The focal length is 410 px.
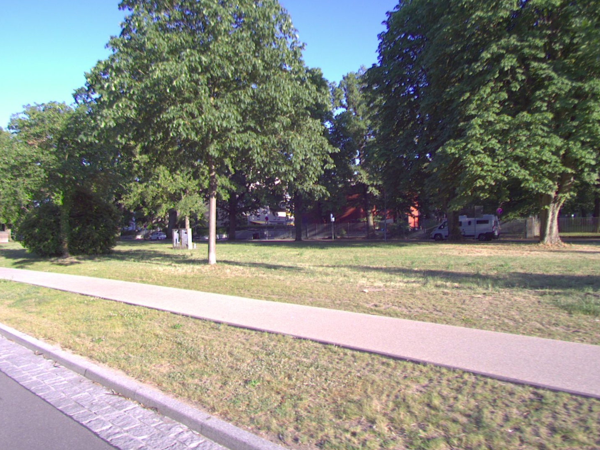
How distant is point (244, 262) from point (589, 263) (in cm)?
1123

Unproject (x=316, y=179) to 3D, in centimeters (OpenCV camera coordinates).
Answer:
(56, -146, 1365)

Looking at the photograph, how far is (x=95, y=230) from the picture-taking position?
68.9 ft

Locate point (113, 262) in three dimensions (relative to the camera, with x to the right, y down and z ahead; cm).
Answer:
(-770, 152, 1667)

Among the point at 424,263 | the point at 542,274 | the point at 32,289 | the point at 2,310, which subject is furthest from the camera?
the point at 424,263

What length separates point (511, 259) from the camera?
14594mm

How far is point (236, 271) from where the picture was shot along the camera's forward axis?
458 inches

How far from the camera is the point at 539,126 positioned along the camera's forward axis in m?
17.2

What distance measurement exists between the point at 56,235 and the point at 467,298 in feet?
61.8

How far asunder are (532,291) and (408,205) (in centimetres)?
4836

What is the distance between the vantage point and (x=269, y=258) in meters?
17.8

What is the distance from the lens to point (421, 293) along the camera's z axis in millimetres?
7463

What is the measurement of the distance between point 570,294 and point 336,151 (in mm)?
7129

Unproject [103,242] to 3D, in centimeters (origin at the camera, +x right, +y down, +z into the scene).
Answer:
(-1037, 91, 2142)

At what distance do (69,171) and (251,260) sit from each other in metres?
7.96

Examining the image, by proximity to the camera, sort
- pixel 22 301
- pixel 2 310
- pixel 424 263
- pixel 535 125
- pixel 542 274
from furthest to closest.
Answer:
1. pixel 535 125
2. pixel 424 263
3. pixel 542 274
4. pixel 22 301
5. pixel 2 310

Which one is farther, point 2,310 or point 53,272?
point 53,272

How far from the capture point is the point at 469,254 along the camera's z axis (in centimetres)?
1737

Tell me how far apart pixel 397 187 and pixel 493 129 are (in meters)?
14.6

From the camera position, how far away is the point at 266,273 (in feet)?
37.6

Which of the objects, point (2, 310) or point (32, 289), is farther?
point (32, 289)

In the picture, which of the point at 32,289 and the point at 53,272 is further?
the point at 53,272

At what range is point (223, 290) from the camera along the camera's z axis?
8.96 m
